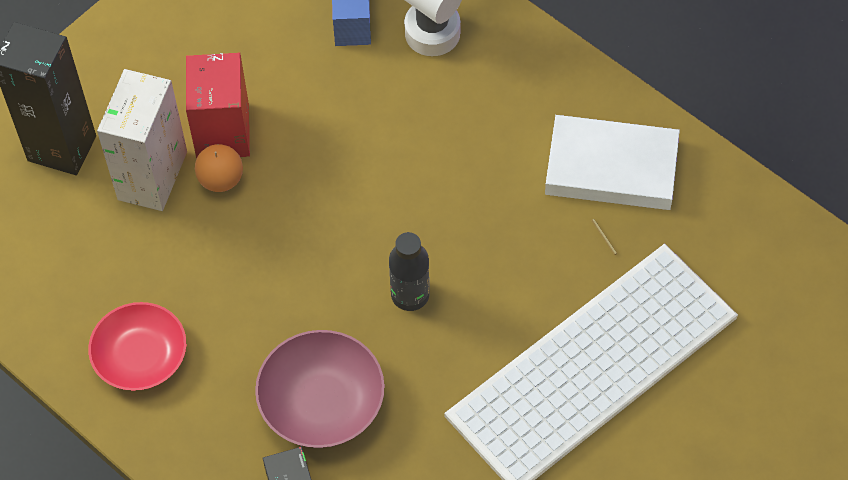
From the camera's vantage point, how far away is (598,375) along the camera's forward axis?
2320 mm

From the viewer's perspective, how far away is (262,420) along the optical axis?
2315mm

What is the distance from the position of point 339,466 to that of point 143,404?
0.251 m

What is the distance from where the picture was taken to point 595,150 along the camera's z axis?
8.071ft

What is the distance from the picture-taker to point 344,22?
253.1 centimetres

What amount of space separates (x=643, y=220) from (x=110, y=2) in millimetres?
780

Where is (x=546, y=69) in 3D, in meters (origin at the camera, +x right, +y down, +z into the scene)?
(0.162, -0.225, 2.555)

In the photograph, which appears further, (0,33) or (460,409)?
(0,33)

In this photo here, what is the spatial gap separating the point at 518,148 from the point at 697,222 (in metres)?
0.249

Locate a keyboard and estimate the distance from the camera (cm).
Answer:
[590, 367], 232.5 cm

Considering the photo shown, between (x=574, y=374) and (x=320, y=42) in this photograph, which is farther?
(x=320, y=42)

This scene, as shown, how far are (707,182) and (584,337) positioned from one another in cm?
28.2

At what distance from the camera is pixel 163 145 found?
7.843ft

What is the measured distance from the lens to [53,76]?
2.313 meters

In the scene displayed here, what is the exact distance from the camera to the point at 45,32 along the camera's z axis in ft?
7.612

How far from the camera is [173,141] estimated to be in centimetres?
242.8

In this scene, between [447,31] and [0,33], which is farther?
[0,33]

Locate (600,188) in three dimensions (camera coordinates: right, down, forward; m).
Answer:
(0.222, -0.065, 2.433)
